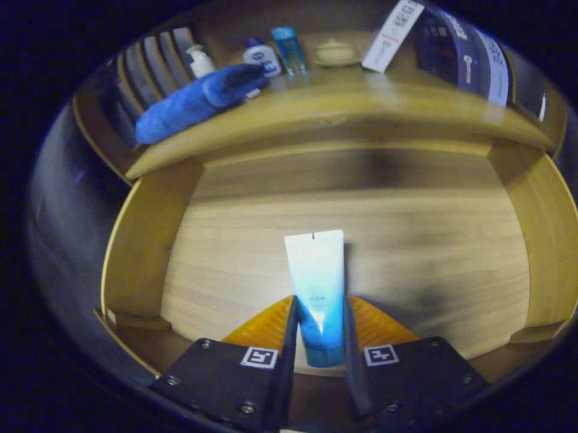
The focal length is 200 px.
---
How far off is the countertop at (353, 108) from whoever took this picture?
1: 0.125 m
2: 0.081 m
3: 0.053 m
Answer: 1
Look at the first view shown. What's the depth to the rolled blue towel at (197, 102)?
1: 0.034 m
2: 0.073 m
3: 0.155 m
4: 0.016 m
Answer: 3
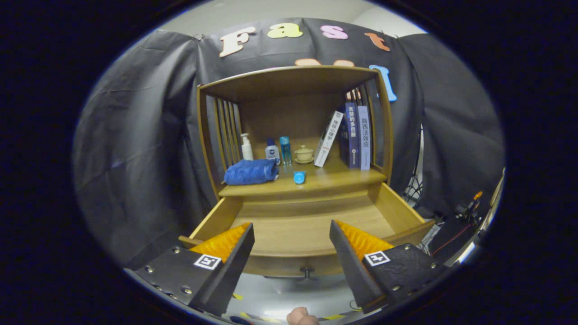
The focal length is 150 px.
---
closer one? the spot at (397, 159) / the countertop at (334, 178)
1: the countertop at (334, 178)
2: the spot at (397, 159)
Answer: 1
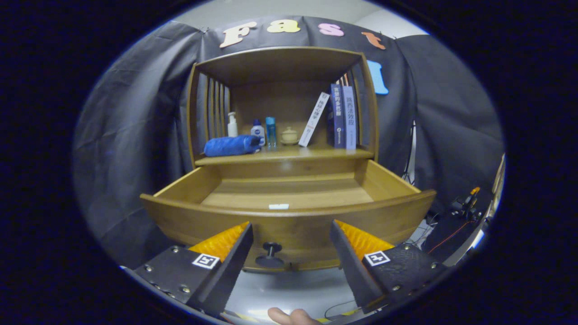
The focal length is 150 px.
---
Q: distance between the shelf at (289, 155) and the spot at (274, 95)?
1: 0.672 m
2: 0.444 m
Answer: 2
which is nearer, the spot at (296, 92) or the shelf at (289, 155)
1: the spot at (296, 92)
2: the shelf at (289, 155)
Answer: 2
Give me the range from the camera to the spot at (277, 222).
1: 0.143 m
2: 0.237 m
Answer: 1
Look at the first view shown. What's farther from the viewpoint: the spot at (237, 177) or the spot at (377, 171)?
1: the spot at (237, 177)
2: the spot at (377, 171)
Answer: 1
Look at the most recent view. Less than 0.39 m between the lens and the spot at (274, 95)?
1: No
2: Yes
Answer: 1
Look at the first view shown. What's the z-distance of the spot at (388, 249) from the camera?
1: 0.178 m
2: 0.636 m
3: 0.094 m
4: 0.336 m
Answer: 1
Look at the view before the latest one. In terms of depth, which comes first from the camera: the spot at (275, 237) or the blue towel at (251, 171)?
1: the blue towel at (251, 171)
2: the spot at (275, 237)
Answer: 2
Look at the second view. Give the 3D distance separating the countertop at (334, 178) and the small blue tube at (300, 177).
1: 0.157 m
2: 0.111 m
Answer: 2
